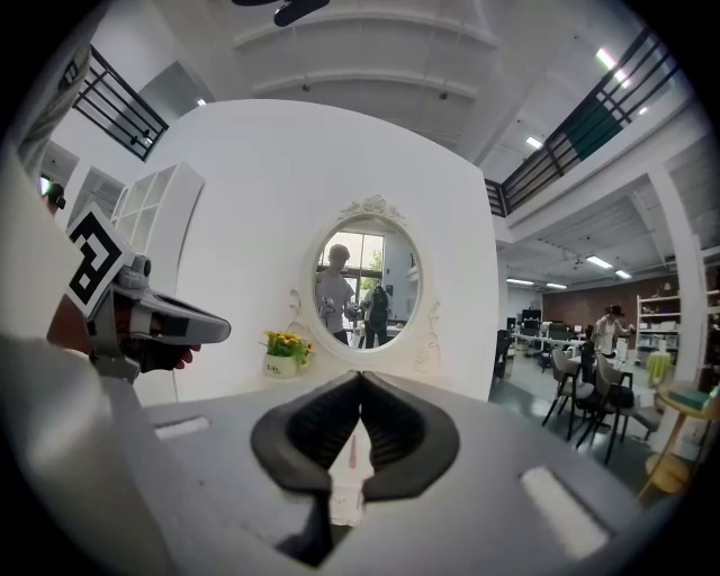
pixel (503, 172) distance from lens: 296.8 centimeters
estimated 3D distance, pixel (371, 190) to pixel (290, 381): 85.2 centimeters
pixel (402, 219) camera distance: 70.0 centimeters
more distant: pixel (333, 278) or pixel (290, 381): pixel (333, 278)
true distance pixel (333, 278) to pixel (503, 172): 513.4 centimeters
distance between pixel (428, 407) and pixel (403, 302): 67.0 centimeters
